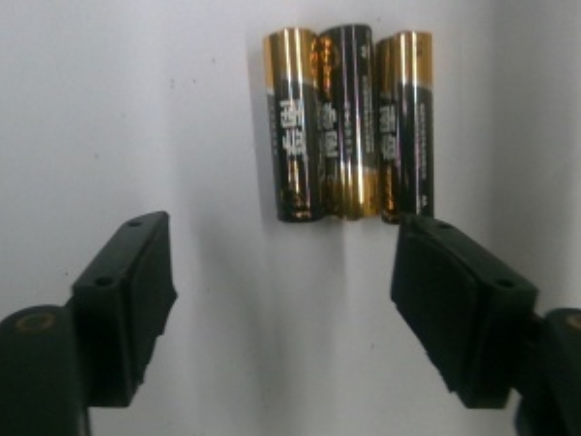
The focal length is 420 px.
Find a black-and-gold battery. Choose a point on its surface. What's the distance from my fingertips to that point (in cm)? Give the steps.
Where the fingertips would meet: at (282, 257), depth ≈ 11.2 cm
Black-and-gold battery: at (291, 43), depth ≈ 10.5 cm
Forward = object depth - fingertip depth = 10.5 - 11.2 = -0.7 cm
Right of the fingertips ≈ 0.2 cm
Down from the fingertips ≈ -5.4 cm
Straight-line distance = sqrt(forward^2 + right^2 + down^2) = sqrt((-0.7)^2 + 0.2^2 + (-5.4)^2) = 5.4 cm
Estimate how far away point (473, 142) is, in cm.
12.1
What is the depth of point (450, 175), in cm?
12.3
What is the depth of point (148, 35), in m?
0.116
